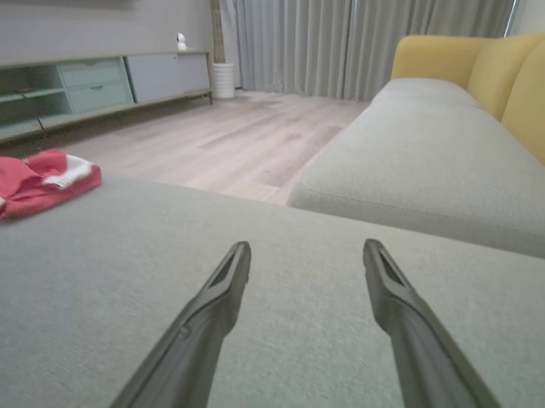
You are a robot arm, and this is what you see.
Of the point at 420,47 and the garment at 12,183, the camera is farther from the point at 420,47.
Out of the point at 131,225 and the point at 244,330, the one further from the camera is the point at 131,225.
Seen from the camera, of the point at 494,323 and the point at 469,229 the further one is the point at 469,229.
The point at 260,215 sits 37 centimetres from the camera.
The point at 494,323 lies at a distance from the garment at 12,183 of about 56 centimetres.
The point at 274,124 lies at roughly 231 centimetres from the camera.
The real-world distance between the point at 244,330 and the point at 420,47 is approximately 272 centimetres.
